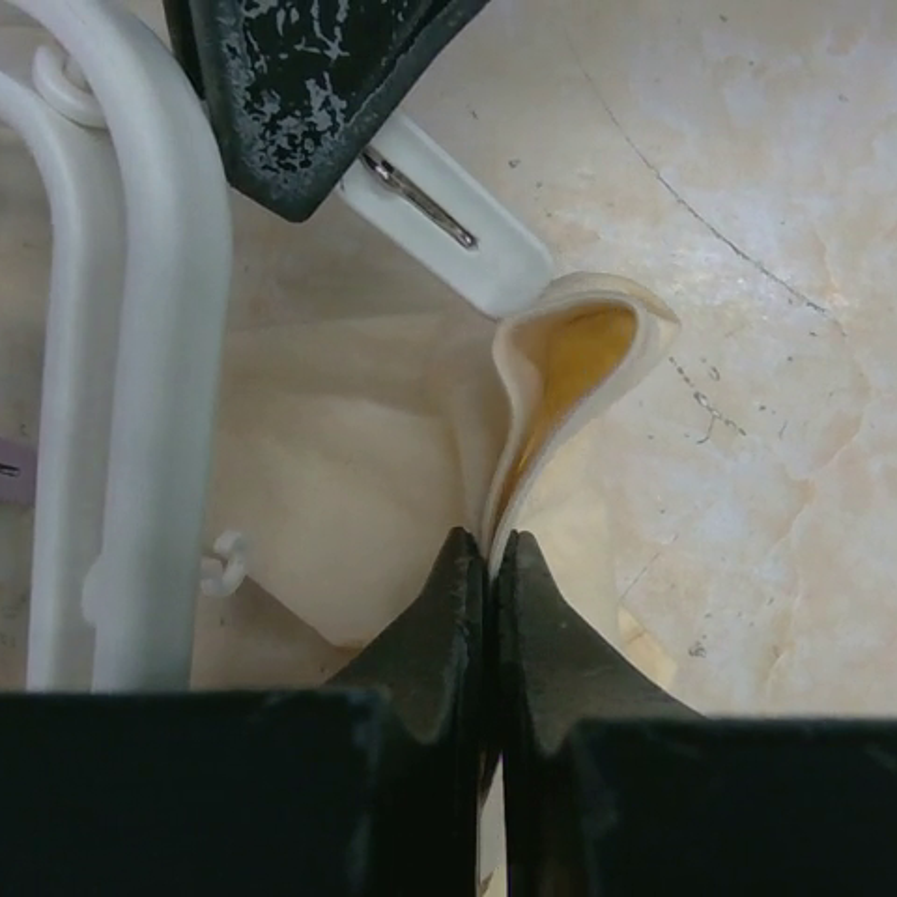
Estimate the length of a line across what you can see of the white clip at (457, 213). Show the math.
Real size ≈ 1.4 cm
Edge pixels: (417, 259), (482, 187)
Apparent size = √((482 - 417)² + (259 - 187)²) = 97 px
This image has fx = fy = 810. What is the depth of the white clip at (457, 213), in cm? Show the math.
Distance = focal length · real size / apparent size = 810 · 1.4 / 97 = 11.7 cm
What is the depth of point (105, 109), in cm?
8.7
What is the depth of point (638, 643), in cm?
21.4
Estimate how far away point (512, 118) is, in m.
0.217
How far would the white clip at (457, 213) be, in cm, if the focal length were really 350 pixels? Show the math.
Distance = focal length · real size / apparent size = 350 · 1.4 / 97 = 5.1 cm
